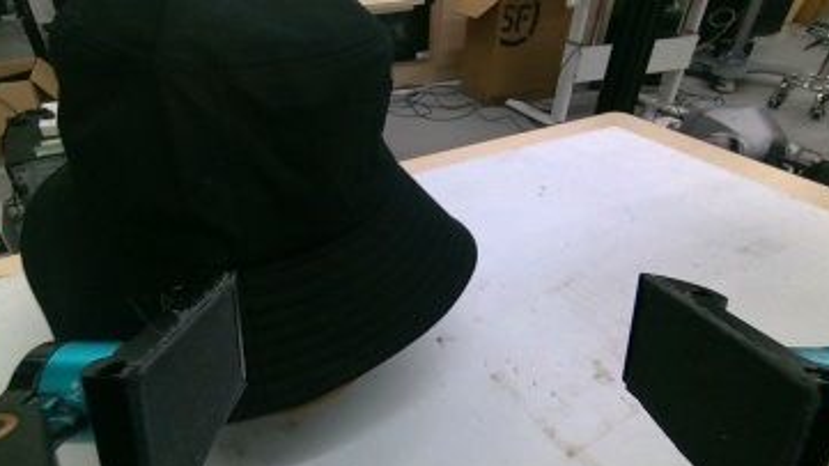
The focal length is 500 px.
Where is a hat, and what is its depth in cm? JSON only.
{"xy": [233, 175], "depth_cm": 20.2}
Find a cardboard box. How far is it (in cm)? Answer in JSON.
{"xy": [515, 28], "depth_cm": 244.0}
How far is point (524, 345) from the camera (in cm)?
37.1
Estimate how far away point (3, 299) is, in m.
0.412
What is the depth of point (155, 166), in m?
0.196
